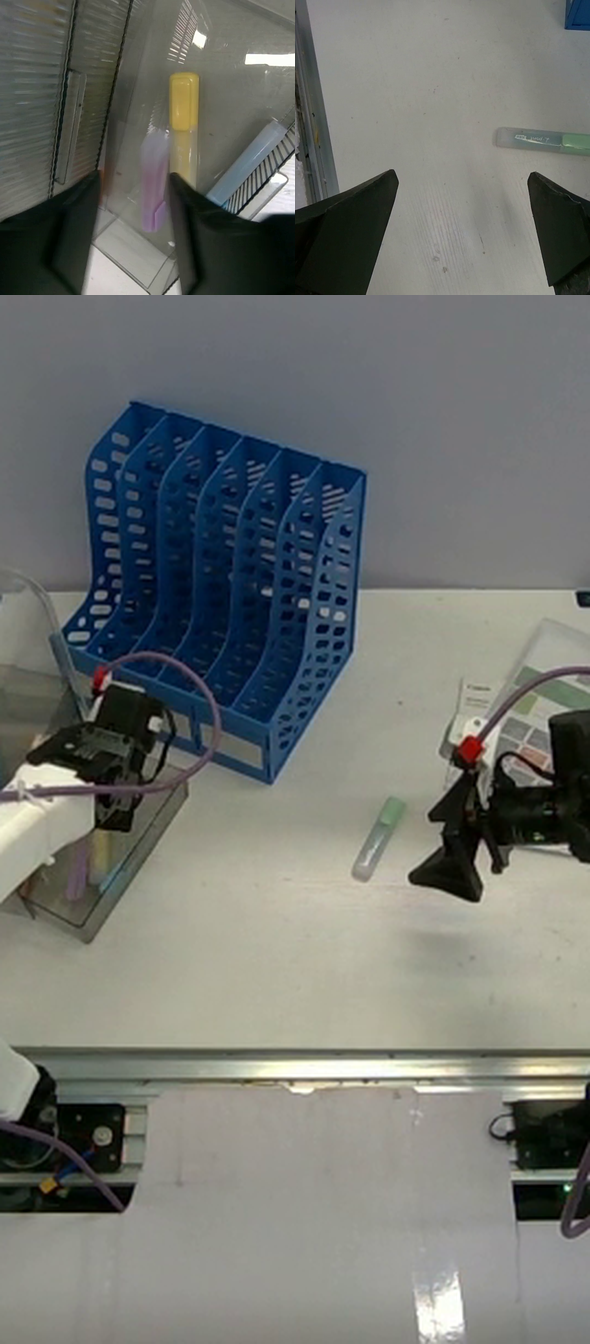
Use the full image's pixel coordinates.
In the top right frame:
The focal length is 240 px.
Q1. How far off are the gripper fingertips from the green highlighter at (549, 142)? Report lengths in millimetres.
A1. 157 millimetres

